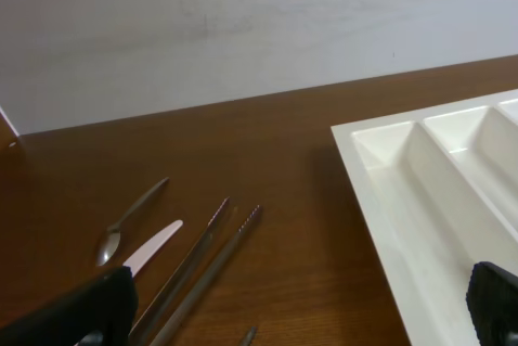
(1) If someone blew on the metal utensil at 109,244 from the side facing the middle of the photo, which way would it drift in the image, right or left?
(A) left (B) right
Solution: A
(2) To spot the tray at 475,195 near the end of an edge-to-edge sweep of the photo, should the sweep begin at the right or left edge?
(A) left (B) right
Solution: A
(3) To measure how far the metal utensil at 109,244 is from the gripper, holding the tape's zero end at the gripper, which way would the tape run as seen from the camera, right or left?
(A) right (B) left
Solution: B
